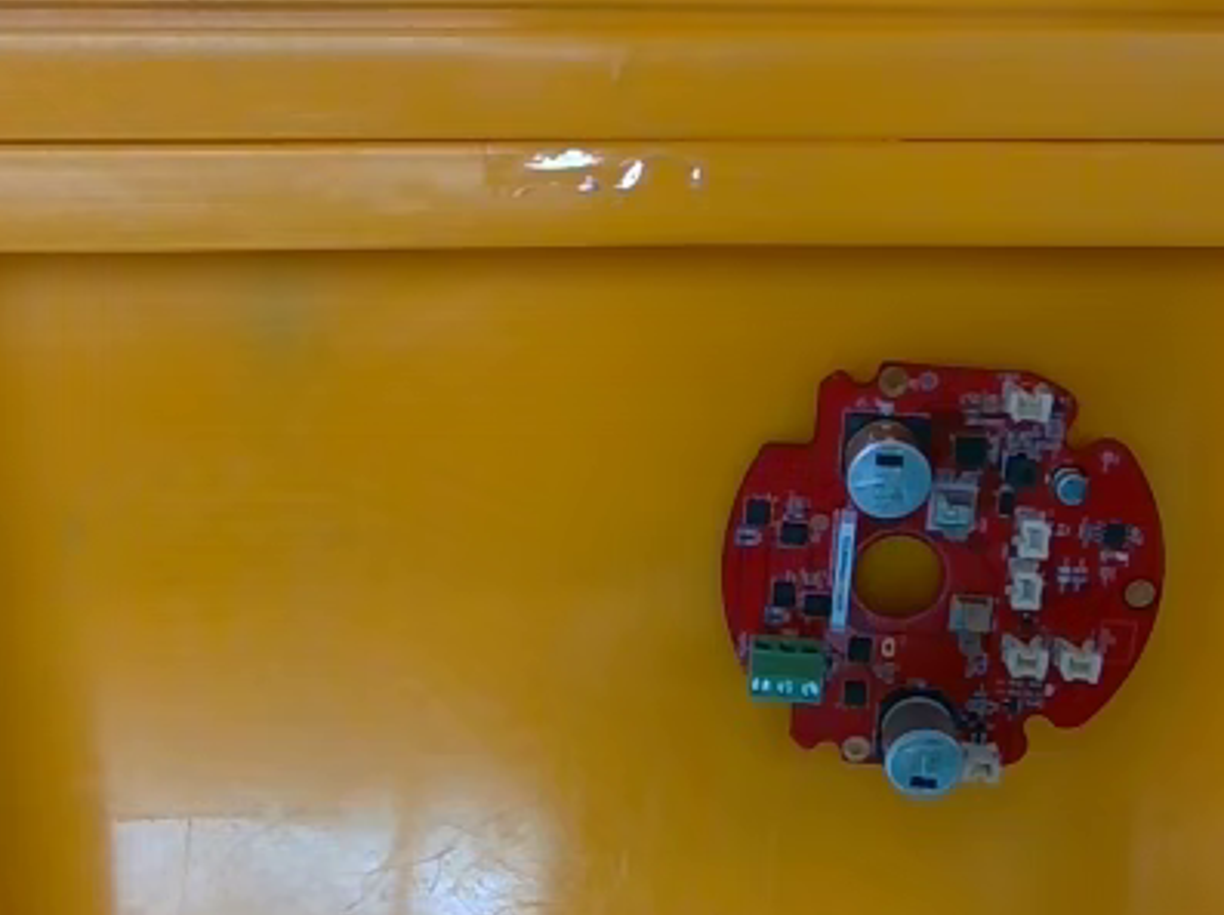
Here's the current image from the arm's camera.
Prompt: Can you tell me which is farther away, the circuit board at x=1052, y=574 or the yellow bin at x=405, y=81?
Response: The circuit board

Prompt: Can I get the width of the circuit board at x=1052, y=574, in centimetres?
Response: Approx. 8.6 centimetres

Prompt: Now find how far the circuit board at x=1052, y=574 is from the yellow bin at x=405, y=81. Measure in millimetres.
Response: Approx. 165 millimetres

